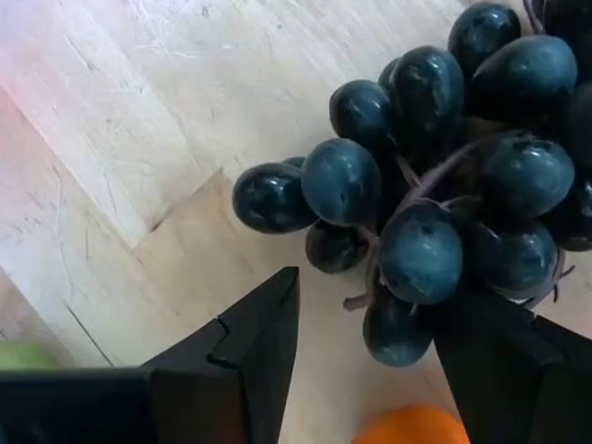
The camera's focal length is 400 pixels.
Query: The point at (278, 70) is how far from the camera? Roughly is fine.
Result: It's about 13 centimeters away.
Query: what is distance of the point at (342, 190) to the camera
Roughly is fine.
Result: The camera is 8 centimeters from the point at (342, 190).
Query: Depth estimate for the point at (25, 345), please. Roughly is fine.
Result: It's about 15 centimeters away.
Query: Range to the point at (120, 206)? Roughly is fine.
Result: About 14 centimeters.
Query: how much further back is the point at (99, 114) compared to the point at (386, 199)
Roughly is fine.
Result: The point at (99, 114) is 4 centimeters farther back.
